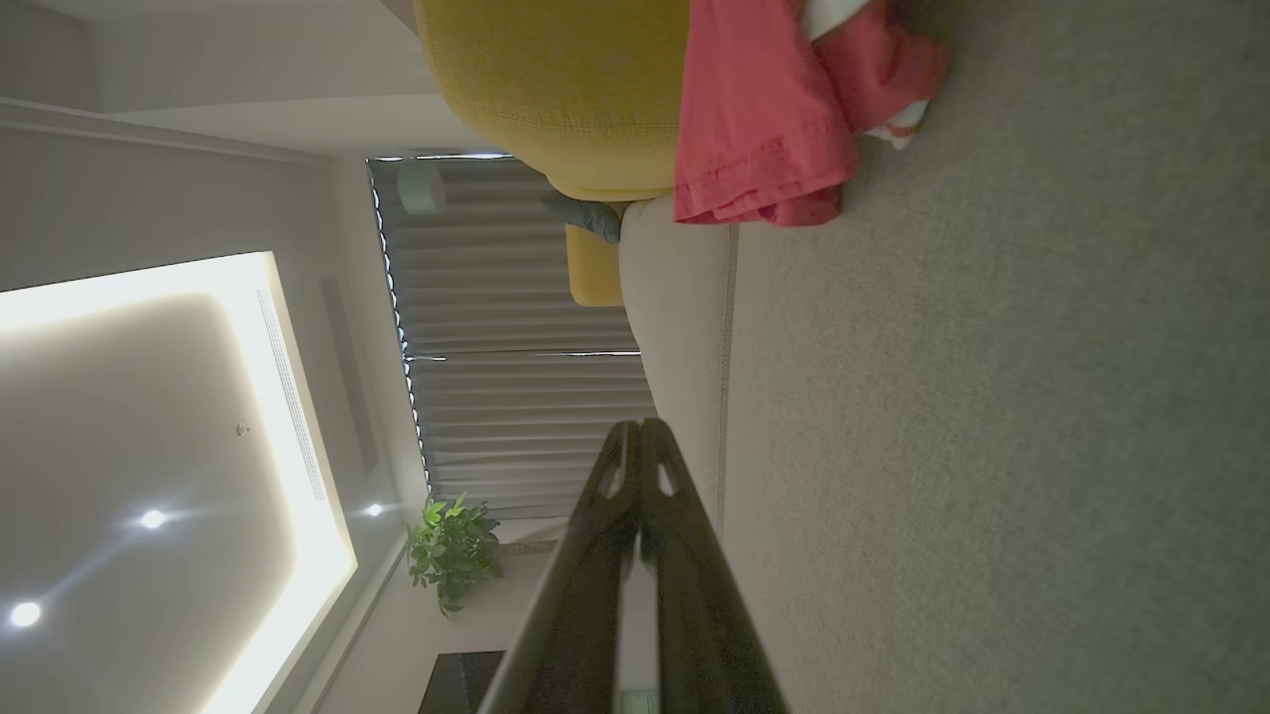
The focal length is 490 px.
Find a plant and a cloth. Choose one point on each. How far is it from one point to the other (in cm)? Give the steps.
Plant: pixel (451, 538), depth ≈ 349.3 cm
Cloth: pixel (787, 92), depth ≈ 15.7 cm
Offset in the image plane ≈ 177.1 cm
Depth offset = 349.3 − 15.7 = 333.6 cm
Distance = √(offset in the image plane² + depth offset²) = √(177.1² + 333.6²) = 377.7 cm
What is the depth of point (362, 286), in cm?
355.1
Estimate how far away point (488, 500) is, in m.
4.272
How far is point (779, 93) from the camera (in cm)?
16.1
